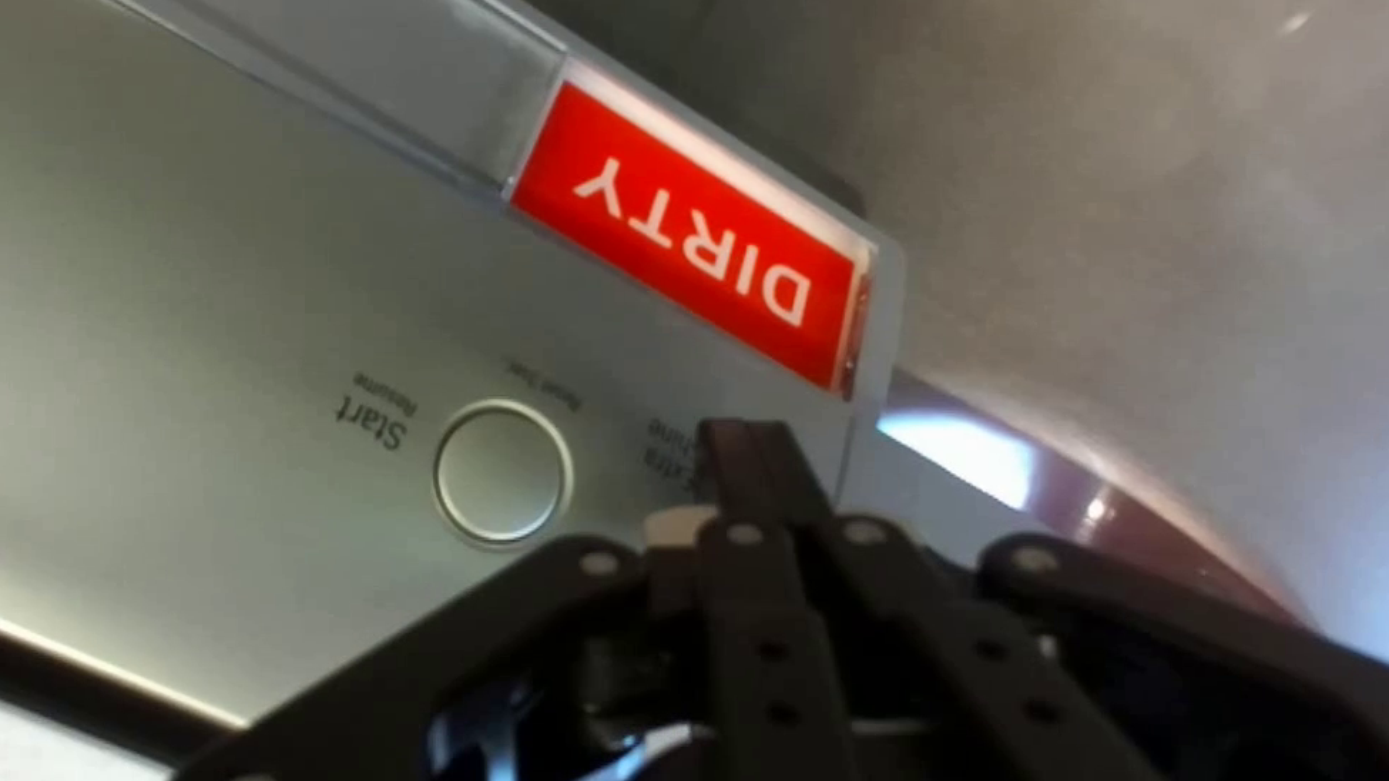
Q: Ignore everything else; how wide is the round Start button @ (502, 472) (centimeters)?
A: 2.3 cm
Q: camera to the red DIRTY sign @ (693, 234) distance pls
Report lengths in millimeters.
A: 209 mm
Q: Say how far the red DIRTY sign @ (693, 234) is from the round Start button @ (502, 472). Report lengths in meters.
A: 0.071 m
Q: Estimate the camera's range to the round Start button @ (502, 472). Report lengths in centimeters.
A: 16.4 cm
